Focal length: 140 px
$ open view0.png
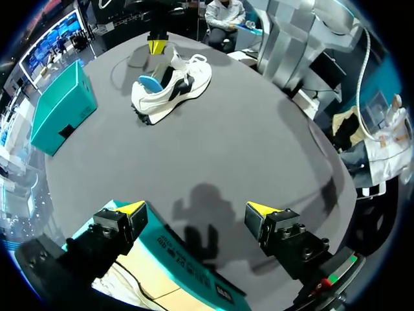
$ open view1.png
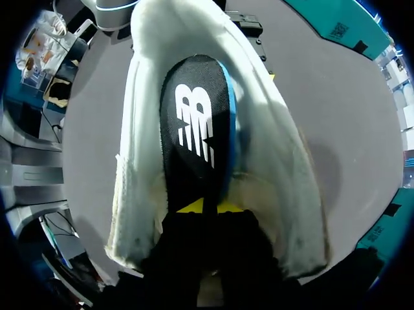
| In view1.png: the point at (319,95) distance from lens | 12.5 cm |
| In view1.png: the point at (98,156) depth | 16.0 cm |
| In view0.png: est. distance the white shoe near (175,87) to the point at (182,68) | 5.8 cm |
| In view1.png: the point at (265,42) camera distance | 14.1 cm |
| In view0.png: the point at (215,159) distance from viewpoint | 33.2 cm |
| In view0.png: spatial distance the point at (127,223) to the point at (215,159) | 27.7 cm |
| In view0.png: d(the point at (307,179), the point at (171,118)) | 44.4 cm |
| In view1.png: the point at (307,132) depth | 12.5 cm |
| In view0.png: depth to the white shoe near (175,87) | 31.3 cm |
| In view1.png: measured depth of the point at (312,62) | 12.9 cm |
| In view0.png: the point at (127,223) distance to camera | 6.8 cm |
